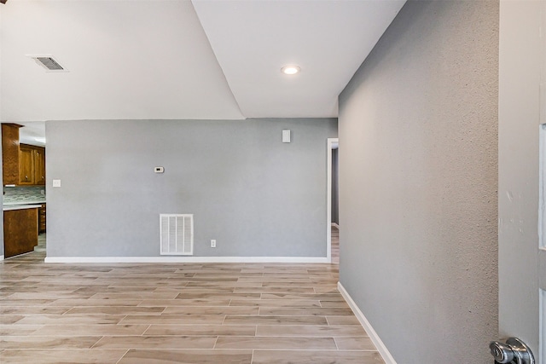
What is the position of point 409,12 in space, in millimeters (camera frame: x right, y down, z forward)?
(745, -930, 1511)

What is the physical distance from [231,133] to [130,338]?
2934 mm

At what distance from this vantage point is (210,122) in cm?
429

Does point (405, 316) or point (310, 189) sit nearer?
point (405, 316)

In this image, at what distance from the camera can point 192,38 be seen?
2646 mm

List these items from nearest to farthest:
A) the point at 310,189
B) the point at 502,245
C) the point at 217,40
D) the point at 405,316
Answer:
the point at 502,245
the point at 405,316
the point at 217,40
the point at 310,189

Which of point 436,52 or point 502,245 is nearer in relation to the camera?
point 502,245

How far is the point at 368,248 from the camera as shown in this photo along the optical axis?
2.20 metres

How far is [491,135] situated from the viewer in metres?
0.93

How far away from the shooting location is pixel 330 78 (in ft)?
8.64

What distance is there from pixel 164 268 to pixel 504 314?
4115mm

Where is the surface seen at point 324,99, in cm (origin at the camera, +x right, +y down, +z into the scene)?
(62, -99, 329)

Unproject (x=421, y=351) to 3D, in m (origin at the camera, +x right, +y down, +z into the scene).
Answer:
(0.75, 0.86, 1.40)

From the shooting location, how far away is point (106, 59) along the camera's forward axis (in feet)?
9.75

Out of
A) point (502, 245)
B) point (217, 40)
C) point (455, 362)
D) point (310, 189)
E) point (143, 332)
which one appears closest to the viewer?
point (502, 245)

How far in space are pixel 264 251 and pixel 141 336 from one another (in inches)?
88.2

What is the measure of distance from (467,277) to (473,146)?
19.6 inches

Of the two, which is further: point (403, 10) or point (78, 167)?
point (78, 167)

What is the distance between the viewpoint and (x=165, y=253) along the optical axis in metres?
4.29

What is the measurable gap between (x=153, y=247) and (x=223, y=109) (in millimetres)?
2392

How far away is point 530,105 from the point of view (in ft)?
1.78

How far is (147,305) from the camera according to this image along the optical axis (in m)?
2.79

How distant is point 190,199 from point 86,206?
163 centimetres
